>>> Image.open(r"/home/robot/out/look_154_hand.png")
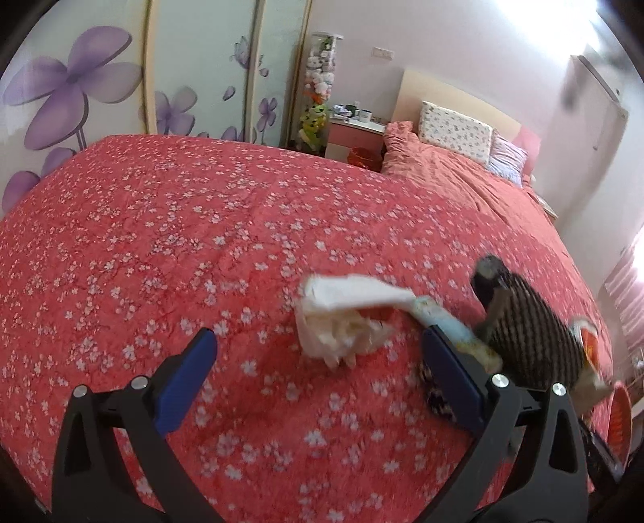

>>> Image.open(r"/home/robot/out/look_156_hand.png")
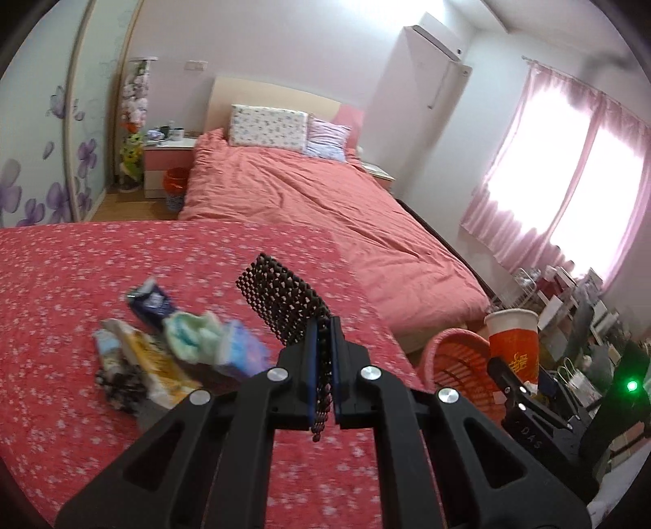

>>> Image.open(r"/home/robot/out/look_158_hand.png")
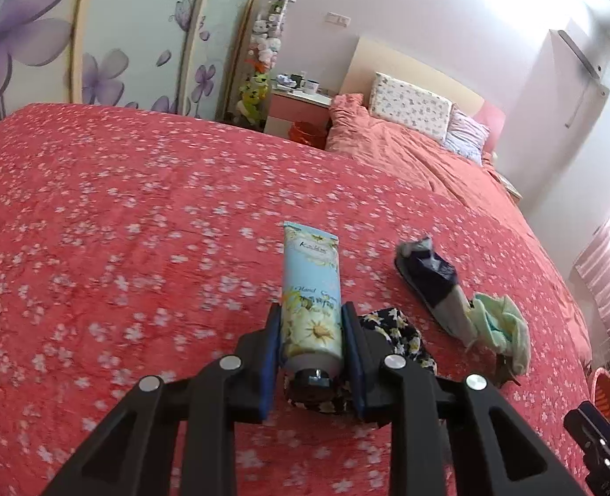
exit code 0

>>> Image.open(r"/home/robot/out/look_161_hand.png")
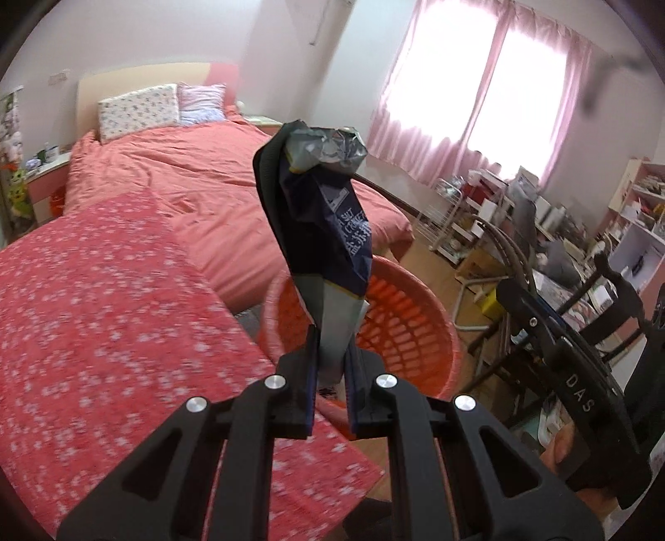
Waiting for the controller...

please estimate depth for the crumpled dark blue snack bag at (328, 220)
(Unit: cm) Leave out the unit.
8.8
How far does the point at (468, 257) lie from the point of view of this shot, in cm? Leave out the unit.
168.3
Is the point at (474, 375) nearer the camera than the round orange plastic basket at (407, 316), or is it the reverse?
round orange plastic basket at (407, 316)
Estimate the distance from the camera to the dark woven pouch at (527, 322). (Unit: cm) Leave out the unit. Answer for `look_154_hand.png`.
11.5
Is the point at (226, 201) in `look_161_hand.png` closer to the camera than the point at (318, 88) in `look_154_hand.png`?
Yes
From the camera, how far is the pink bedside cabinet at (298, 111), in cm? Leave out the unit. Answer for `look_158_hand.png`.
167.6
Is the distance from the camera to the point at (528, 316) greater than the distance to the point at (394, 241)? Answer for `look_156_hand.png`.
No
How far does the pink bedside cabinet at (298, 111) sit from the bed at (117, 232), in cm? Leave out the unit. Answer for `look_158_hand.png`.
175.5
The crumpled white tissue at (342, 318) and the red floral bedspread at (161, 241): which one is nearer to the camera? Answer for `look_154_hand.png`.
crumpled white tissue
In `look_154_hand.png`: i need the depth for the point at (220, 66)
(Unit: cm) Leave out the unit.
79.7
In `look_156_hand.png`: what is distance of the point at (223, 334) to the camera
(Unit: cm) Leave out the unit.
22.7
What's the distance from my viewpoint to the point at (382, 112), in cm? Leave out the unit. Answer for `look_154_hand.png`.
175.2
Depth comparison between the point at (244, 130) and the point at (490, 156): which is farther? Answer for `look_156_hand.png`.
point at (490, 156)
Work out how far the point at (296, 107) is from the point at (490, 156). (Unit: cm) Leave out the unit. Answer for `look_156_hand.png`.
204.5
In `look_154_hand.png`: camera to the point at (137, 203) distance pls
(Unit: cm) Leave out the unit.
23.8
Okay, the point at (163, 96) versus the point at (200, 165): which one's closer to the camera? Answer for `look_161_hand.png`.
point at (200, 165)
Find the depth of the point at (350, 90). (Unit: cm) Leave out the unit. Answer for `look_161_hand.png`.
226.1
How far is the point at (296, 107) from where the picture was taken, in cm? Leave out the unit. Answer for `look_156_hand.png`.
182.9
